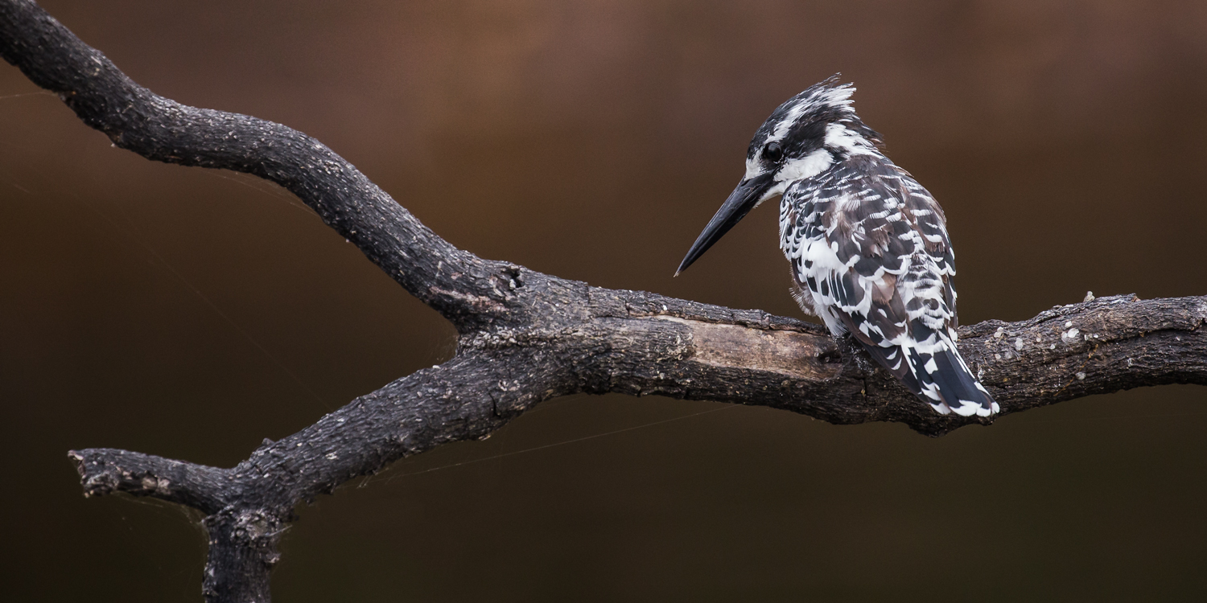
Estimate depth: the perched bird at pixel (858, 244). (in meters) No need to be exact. 0.39 meters
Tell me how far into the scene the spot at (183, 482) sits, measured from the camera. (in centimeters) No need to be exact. 32 centimeters
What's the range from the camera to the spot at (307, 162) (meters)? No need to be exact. 0.37 meters
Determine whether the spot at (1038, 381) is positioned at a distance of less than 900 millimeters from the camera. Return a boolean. True
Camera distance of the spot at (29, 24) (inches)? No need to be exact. 13 inches
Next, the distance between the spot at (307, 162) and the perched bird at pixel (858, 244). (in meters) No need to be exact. 0.23 meters
